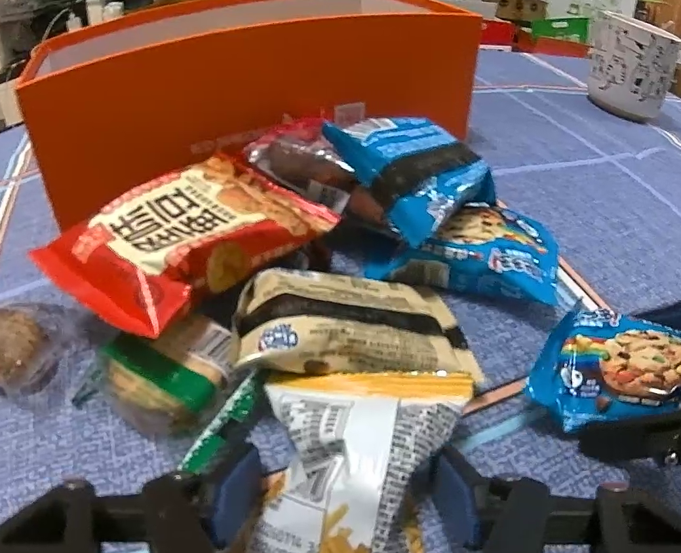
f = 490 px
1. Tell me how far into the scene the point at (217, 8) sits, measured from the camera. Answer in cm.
35.8 cm or so.
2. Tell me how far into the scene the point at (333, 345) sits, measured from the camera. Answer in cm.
16.1 cm or so.
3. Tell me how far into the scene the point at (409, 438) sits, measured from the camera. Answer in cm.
13.4 cm or so.
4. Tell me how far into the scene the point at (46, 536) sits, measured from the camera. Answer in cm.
6.9 cm or so.
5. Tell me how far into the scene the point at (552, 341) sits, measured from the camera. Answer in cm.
17.7 cm or so.
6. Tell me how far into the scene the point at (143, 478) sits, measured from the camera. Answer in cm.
15.5 cm or so.
